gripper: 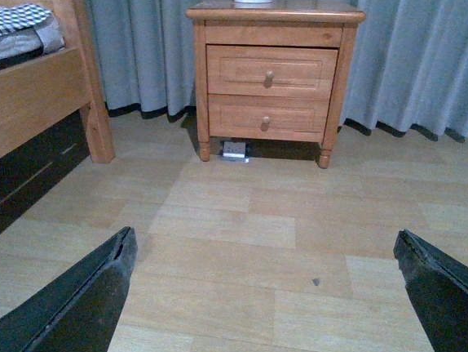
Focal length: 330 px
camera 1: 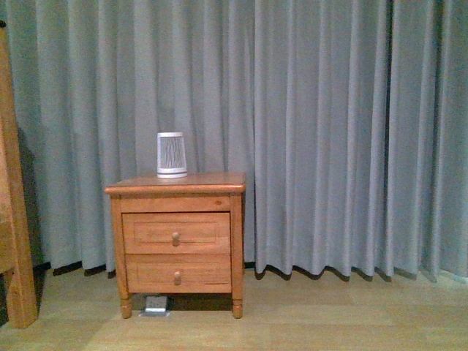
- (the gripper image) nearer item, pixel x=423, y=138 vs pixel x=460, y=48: pixel x=460, y=48
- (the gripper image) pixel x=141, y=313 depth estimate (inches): 25.6
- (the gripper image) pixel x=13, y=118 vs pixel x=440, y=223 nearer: pixel x=13, y=118
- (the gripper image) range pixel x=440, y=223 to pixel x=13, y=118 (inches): 42.9
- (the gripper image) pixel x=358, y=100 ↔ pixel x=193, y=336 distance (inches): 41.3
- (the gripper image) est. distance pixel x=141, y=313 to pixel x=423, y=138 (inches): 48.1
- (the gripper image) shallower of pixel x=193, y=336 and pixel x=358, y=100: pixel x=193, y=336
